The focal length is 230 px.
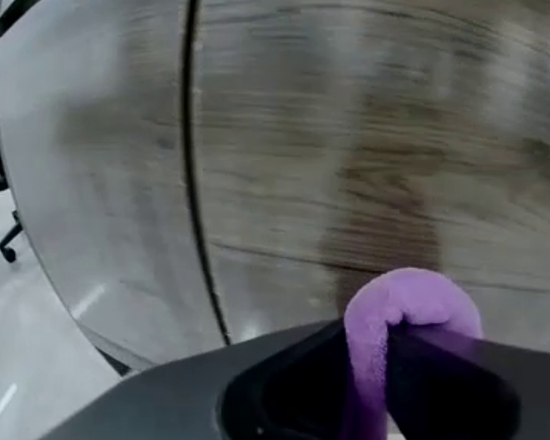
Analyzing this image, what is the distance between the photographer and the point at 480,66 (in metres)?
0.060

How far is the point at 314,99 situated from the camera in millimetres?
96

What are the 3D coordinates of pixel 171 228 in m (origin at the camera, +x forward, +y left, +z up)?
(0.165, 0.071, -0.006)

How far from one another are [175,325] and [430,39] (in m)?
0.293

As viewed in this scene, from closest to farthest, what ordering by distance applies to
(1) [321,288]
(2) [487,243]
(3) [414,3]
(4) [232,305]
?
(3) [414,3] → (2) [487,243] → (1) [321,288] → (4) [232,305]

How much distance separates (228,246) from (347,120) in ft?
0.347

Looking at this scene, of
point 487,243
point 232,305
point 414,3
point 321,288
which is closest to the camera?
point 414,3

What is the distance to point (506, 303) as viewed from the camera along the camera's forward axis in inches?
4.05

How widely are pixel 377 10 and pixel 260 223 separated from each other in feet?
0.397

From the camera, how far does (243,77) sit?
103mm

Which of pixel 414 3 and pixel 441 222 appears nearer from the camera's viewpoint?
pixel 414 3

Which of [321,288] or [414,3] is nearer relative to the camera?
[414,3]

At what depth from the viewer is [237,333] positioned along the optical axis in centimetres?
20.3

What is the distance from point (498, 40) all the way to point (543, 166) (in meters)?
0.067

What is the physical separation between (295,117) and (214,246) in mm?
98

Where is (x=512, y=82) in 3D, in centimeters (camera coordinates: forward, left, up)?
(5.6, -9.7, 6.2)

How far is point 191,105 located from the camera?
0.391 feet

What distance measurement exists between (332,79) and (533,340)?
0.253 metres

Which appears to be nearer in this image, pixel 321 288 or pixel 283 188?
pixel 283 188

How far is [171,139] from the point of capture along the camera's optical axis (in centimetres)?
13.2

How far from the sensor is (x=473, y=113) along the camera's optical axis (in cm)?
7.0

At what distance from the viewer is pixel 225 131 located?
11.9cm

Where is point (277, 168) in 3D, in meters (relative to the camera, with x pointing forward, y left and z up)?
(0.118, -0.001, 0.026)
